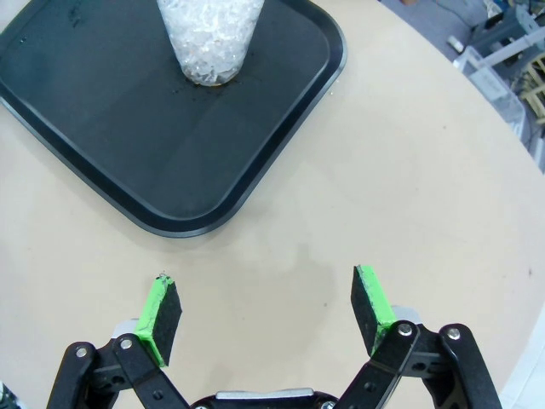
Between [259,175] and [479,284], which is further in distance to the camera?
[479,284]

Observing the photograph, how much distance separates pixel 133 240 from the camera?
0.240 metres

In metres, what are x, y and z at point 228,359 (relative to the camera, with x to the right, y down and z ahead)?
(-0.038, 0.128, 0.247)

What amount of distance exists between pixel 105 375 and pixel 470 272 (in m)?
0.351

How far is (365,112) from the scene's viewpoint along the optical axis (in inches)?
11.14

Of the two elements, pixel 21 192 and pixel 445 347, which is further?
pixel 21 192

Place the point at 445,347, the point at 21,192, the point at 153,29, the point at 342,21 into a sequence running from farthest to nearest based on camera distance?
the point at 342,21 → the point at 153,29 → the point at 21,192 → the point at 445,347

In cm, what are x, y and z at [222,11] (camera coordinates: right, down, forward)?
(-2.9, -11.8, 15.4)

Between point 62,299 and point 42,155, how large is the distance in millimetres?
134

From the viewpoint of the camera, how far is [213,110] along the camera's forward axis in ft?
0.839

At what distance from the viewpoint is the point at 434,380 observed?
0.084 metres

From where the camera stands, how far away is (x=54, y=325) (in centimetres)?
22.1

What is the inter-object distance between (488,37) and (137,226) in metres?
1.981

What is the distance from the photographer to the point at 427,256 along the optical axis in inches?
11.21

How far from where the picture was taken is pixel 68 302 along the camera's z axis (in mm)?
225

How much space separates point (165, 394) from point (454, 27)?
2.163m

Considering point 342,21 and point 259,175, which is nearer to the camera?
point 259,175

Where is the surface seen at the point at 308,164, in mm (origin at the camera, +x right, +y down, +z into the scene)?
(32, -42, 269)

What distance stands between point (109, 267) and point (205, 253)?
0.281 feet

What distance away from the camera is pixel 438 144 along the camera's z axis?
0.296m

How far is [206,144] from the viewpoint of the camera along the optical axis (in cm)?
25.3

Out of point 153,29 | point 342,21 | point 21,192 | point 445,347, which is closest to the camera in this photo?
point 445,347

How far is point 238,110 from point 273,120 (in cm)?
3.2
